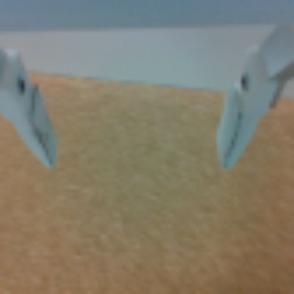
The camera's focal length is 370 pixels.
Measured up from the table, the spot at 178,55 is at 3 centimeters.
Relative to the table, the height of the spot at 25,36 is 4 centimeters.
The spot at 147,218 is 0 centimeters above the table.
